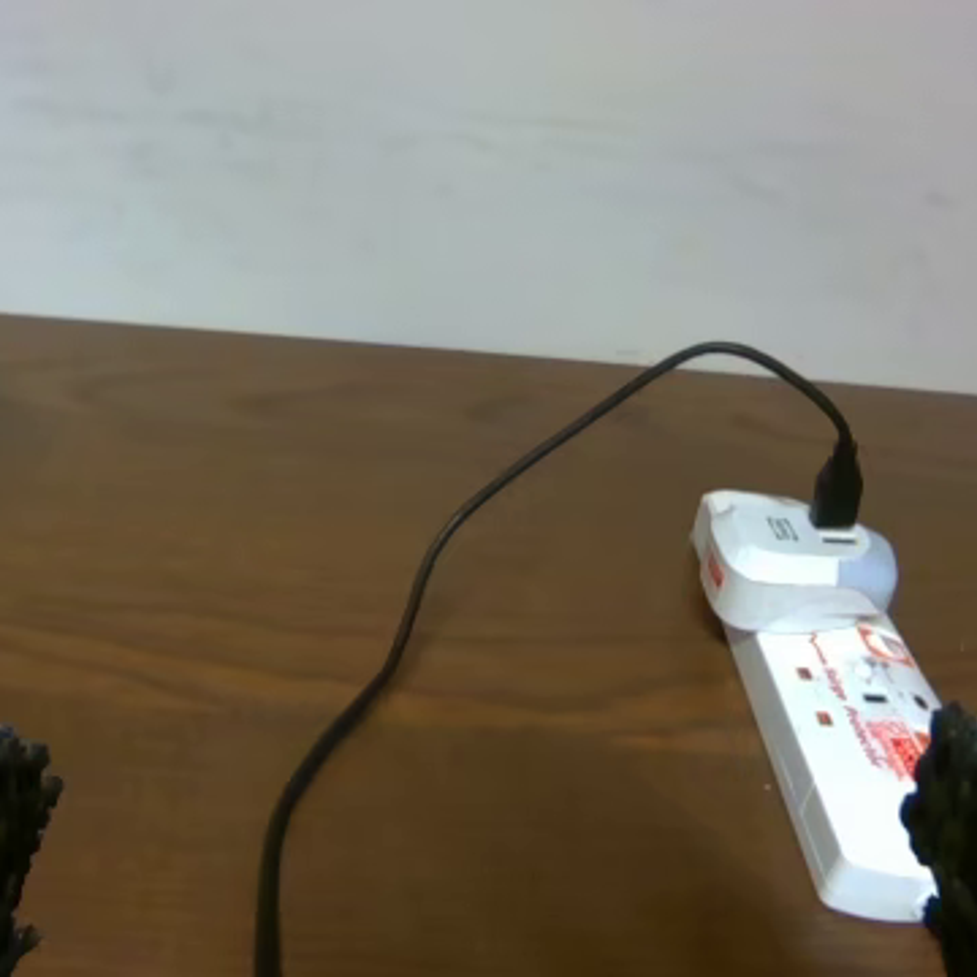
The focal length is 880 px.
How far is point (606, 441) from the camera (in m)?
0.514
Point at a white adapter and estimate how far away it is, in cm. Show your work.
Pixel: (799, 582)
Opposite edges: (774, 497), (915, 919)
Apparent size = sqrt((915 - 774)^2 + (919 - 497)^2) = 445 px
Real size: about 15.6 cm
Depth = focal length * real size / apparent size = 880 * 15.6 / 445 = 30.8 cm
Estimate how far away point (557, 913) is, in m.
0.260
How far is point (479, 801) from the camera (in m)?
0.292
